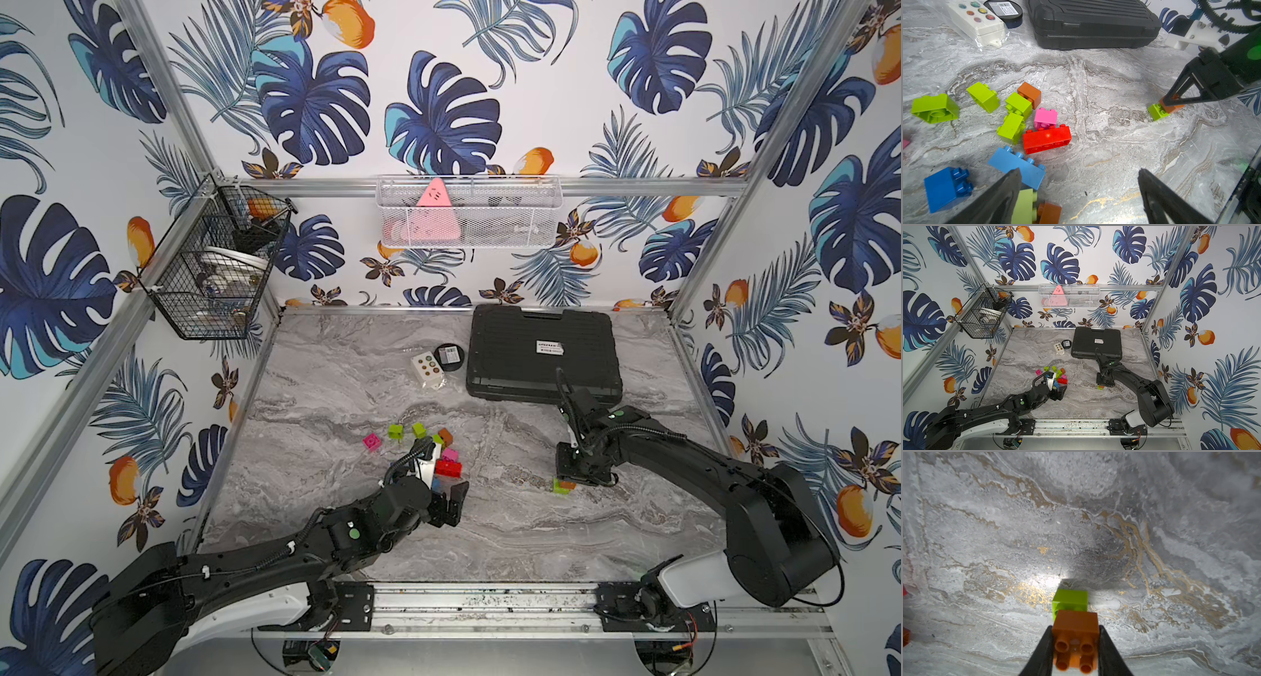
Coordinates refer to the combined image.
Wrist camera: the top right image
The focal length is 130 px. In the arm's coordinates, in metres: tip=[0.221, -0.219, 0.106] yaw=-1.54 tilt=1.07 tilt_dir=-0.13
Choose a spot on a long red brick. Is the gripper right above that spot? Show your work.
Long red brick: pixel (1047, 139)
Where the gripper would land: (1060, 184)
Gap right in the image ≈ -0.027 m
Gap up in the image ≈ 0.048 m
Image right, in the arm's axes = (cos(yaw), sin(yaw)) = (cos(-1.54), sin(-1.54)) = (0.031, -1.000)
Image up, in the arm's axes = (-sin(yaw), cos(yaw)) = (1.000, 0.031)
Move = gap right · image right + gap up · image up = -0.027 · (0.031, -1.000) + 0.048 · (1.000, 0.031) = (0.047, 0.028) m
New position = tip + move = (0.221, -0.219) + (0.047, 0.028) = (0.268, -0.191) m
Distance to move = √(0.047² + 0.028²) = 0.055 m
Lined up (within 0.02 m)? 0.055 ≥ 0.02, so no
